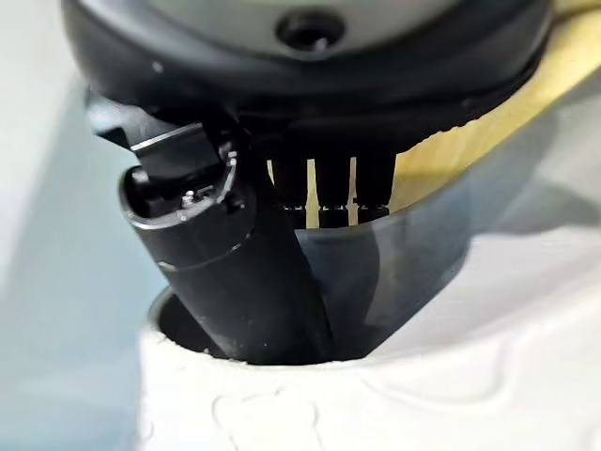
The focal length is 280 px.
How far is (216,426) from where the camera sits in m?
0.069

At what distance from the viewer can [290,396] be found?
6.2cm

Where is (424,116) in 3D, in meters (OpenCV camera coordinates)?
(0.024, -0.023, 0.055)

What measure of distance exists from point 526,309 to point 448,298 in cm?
2.5

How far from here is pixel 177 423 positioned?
7.5 cm

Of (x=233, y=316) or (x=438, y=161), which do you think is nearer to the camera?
(x=233, y=316)

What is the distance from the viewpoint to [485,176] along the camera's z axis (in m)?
0.108

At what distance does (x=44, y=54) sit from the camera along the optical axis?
0.215 meters

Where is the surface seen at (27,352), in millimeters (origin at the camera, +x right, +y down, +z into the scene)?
(-236, 102, 242)

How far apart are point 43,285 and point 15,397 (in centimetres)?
10.8

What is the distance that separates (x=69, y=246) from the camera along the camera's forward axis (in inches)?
9.38

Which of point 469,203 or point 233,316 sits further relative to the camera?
point 469,203

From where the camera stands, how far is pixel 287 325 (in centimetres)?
7.8

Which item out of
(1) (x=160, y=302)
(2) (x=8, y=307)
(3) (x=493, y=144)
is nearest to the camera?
(1) (x=160, y=302)

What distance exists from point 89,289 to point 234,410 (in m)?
0.244

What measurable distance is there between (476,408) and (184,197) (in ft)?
0.228

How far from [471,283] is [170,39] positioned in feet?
0.313

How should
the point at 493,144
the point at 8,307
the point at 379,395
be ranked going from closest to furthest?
the point at 379,395 < the point at 493,144 < the point at 8,307

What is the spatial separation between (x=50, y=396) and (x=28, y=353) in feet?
0.142

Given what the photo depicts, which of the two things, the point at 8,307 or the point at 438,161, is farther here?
the point at 8,307

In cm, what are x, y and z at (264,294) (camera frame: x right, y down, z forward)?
(-0.9, 1.5, 7.0)

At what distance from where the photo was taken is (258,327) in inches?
2.96

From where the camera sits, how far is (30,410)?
0.812 ft
